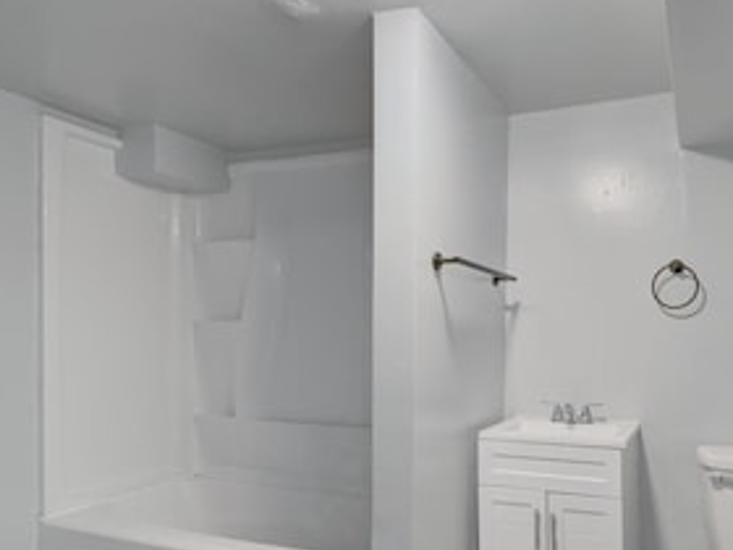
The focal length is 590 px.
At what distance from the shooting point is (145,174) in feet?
9.89

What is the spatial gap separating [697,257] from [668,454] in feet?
2.49

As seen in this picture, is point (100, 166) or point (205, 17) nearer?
point (205, 17)

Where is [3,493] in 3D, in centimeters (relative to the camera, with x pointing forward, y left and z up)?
(243, 137, -88)

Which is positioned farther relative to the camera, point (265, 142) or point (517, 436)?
point (265, 142)

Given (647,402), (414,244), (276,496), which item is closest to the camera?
(414,244)

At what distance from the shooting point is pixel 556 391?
2269 mm

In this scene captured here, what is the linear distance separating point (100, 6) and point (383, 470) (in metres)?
1.57

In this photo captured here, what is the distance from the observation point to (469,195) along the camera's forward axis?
2075mm

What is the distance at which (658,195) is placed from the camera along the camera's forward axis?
2.17m

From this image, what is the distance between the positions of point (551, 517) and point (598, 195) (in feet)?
4.14

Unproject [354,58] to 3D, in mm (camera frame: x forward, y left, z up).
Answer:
(2116, 5, 719)

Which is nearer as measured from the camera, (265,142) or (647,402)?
(647,402)

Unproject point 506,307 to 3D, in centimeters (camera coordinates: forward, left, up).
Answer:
(239, -62, -15)

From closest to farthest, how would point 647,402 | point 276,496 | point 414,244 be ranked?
point 414,244, point 647,402, point 276,496

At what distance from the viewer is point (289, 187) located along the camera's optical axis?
3188 mm

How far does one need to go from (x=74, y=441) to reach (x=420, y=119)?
2.11m

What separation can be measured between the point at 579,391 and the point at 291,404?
152cm

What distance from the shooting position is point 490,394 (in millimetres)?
2228

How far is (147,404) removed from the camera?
3.08 metres

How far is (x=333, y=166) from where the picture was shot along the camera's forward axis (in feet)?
10.1

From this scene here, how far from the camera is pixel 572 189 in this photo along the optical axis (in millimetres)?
2338

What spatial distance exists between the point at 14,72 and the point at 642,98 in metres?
2.34
